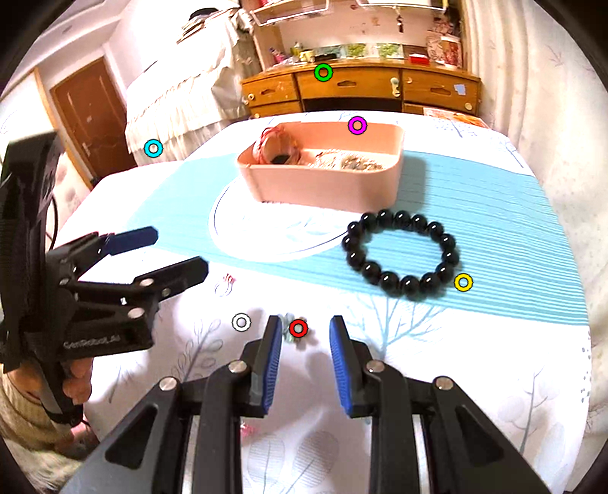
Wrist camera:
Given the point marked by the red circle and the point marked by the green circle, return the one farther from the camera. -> The point marked by the green circle
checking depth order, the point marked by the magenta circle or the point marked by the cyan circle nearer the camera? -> The point marked by the magenta circle
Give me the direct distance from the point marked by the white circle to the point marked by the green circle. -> 111.9 cm
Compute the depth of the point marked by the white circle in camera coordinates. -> 16.8 cm
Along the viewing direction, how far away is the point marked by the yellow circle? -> 14.7 cm
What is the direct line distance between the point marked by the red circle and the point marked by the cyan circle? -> 213.5 cm
